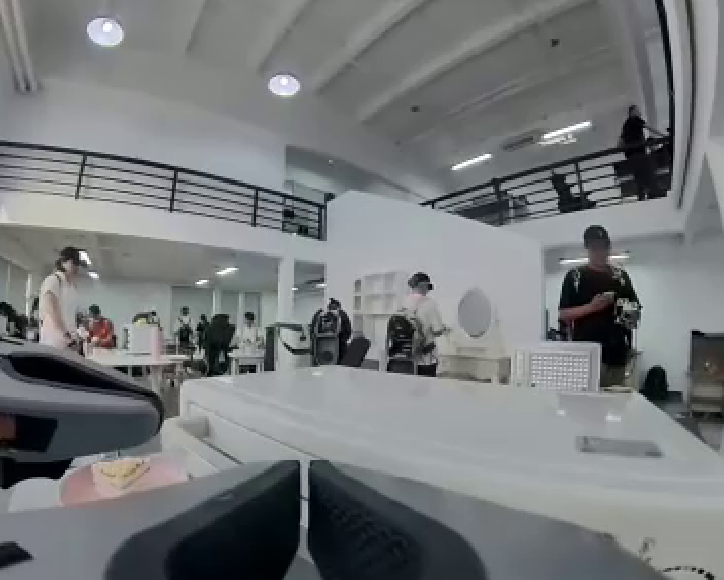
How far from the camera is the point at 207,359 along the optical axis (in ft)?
11.855

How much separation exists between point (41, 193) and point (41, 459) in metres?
5.536

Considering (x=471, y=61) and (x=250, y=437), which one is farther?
(x=471, y=61)

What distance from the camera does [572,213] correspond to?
4.243 meters

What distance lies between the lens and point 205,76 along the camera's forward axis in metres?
4.649

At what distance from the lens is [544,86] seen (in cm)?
522.2

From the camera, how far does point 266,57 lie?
490.0cm

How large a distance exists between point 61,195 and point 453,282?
5.809 meters

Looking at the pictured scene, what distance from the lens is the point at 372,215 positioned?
16.820 feet

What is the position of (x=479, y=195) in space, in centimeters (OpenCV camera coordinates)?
(224.9, -178.5, 567.7)

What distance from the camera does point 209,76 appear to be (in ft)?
15.448

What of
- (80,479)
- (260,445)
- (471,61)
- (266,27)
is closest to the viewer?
(260,445)

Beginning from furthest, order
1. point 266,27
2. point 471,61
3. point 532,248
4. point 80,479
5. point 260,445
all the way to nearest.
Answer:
point 471,61, point 266,27, point 532,248, point 80,479, point 260,445

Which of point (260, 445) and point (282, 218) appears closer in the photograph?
point (260, 445)

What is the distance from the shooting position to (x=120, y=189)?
380.9 centimetres

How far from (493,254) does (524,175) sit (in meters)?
2.365

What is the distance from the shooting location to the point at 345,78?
561.7 cm

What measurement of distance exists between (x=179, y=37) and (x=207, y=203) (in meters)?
3.120

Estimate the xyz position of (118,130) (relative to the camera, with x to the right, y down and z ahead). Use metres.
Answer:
(-3.817, -2.700, 3.729)

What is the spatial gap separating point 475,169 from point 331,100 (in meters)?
3.978

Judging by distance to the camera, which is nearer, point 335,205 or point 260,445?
point 260,445

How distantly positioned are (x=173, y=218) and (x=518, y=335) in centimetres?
518.1

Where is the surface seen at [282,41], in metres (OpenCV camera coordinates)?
(-1.274, -4.599, 4.674)
